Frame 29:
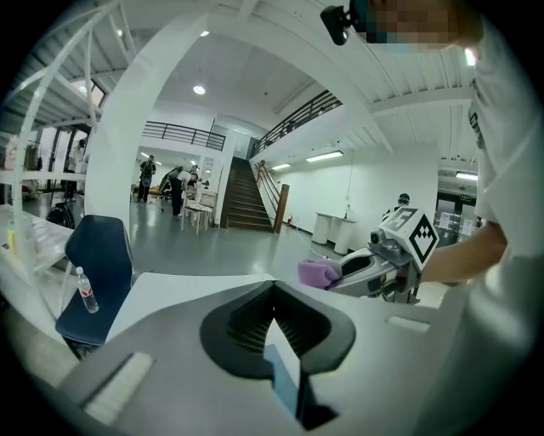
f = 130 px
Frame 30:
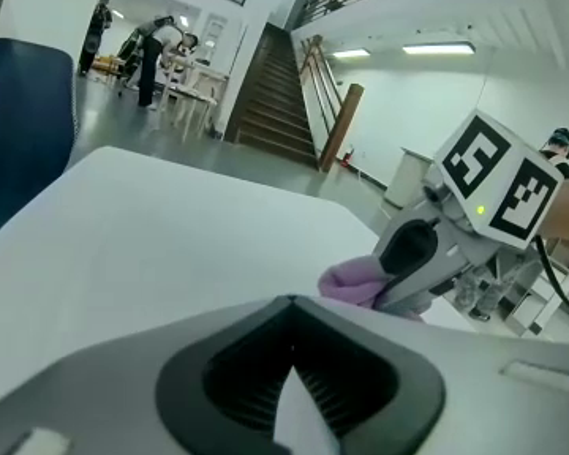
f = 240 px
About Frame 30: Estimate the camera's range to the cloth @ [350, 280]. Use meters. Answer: Depth: 0.23 metres.
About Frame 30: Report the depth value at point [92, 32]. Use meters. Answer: Roughly 2.50 metres.
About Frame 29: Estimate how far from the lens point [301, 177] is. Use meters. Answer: It's 4.09 metres away.
